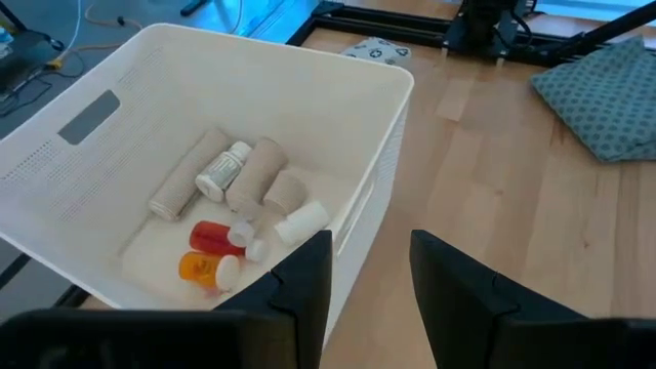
distance camera to the red bottle located at x=209, y=236	18 in.
depth reading for pixel x=145, y=32	17 in.
nearest to cam (pixel x=476, y=217|pixel x=252, y=139)	Pixel x=476, y=217.
distance from camera to pixel x=460, y=292	3 in.
range to pixel x=342, y=206	19 in.
depth to pixel x=421, y=216	19 in.
